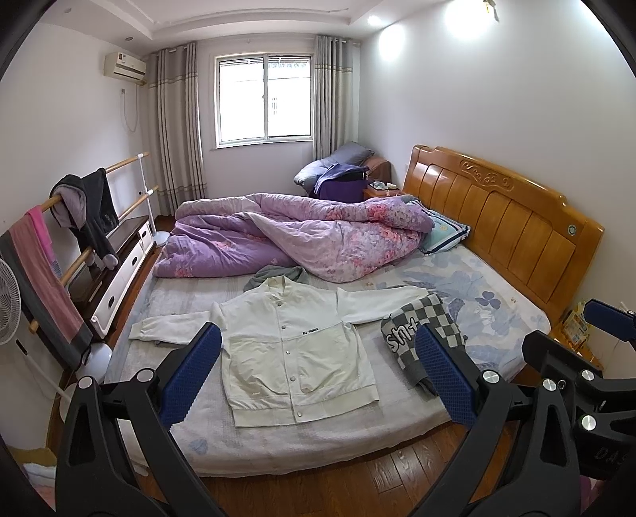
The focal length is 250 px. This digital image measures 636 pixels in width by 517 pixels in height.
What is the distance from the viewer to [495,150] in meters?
1.16

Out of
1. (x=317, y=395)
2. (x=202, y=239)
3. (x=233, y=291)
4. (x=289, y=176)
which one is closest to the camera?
(x=317, y=395)

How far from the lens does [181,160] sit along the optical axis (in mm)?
2781

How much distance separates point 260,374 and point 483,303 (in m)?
1.05

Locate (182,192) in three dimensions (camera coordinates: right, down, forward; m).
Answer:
(-1.937, -0.894, 3.028)

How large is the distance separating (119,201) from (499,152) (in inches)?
136.96

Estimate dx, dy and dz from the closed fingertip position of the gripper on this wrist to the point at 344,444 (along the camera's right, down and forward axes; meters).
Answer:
(0.074, 0.497, 0.397)

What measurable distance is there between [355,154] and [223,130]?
75.58 inches

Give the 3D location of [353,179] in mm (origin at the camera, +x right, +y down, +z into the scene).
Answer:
(385, -814, 2539)

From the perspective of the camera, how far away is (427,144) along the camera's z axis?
1887 mm

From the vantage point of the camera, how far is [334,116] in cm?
303.1

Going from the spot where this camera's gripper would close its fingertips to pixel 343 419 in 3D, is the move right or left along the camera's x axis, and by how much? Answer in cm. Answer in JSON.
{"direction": "right", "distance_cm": 7.4}

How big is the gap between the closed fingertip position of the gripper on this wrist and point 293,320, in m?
0.83

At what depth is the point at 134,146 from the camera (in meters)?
2.26

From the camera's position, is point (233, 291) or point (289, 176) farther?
point (289, 176)

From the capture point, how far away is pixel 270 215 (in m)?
1.64

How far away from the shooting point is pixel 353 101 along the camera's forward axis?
9.960 feet

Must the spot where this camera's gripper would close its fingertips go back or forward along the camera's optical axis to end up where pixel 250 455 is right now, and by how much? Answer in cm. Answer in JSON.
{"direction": "forward", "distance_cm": 34.3}

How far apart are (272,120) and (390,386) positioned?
3.50 meters

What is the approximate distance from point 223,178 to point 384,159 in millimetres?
2204

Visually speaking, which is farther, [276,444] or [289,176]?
[289,176]

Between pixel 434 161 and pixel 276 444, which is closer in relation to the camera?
pixel 276 444

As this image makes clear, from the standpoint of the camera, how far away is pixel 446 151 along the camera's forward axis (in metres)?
1.56

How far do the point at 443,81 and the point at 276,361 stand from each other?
222.0 cm

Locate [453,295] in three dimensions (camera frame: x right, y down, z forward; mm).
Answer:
(667, 200, 1053)

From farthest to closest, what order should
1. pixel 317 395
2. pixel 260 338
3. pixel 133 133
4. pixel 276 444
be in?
pixel 133 133 → pixel 260 338 → pixel 317 395 → pixel 276 444

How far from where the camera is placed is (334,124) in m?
3.09
